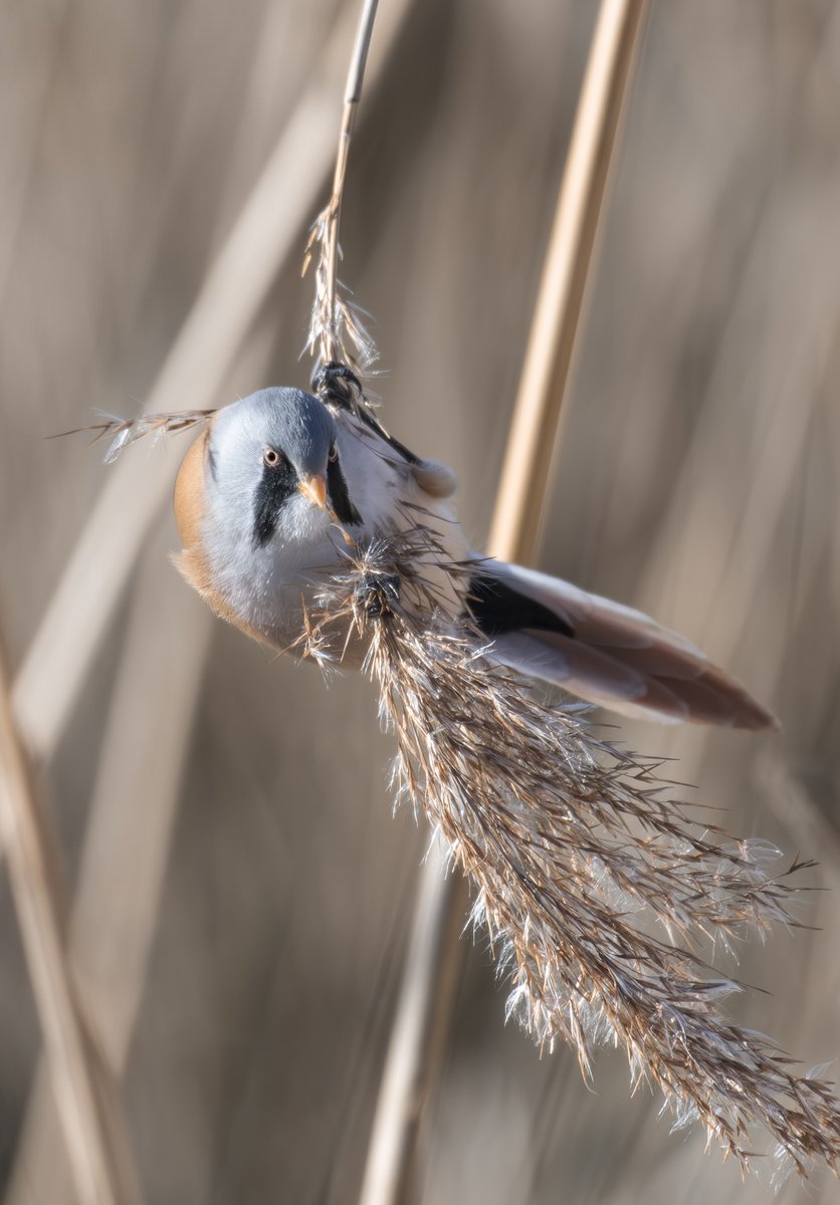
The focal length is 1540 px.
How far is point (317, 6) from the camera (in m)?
0.411
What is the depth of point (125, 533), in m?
0.369
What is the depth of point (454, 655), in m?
0.242
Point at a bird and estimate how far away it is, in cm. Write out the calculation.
Pixel: (381, 488)
Edges: (183, 459), (777, 724)
Apparent size = sqrt((777 - 183)**2 + (724 - 459)**2) = 650 px
Actual size ~ 12.5 cm
Depth = focal length * actual size / apparent size = 1540 * 12.5 / 650 = 29.6 cm
